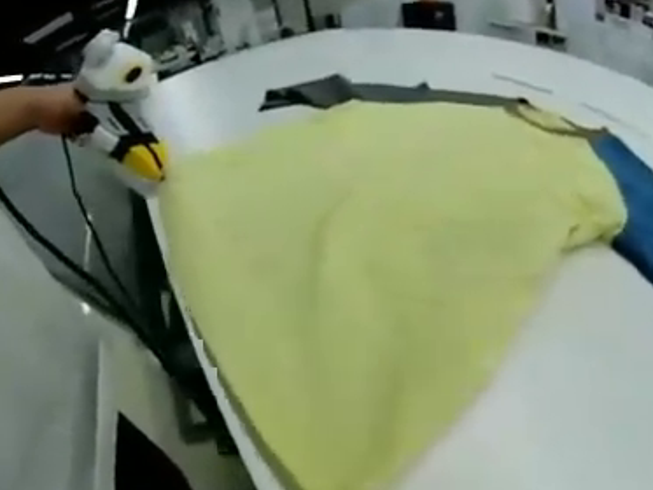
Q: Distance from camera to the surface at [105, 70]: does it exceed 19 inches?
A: No.
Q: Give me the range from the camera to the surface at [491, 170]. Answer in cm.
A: 26.2 centimeters.
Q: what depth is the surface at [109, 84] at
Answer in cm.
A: 32.6 centimeters.
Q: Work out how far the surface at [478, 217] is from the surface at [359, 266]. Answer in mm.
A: 83 millimeters.
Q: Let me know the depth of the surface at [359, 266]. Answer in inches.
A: 7.7 inches.
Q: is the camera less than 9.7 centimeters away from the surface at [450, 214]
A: No.
